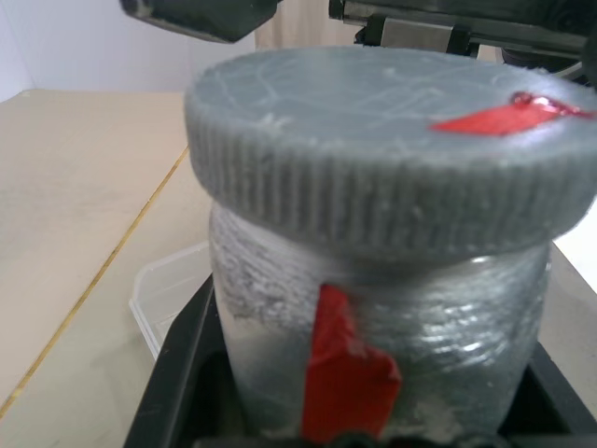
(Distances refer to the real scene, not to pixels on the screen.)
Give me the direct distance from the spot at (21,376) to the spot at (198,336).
217 millimetres.
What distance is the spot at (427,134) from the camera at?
48 millimetres.
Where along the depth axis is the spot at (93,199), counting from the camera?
367 millimetres.
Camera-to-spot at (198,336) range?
65 millimetres.
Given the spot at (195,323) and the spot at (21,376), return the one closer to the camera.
The spot at (195,323).
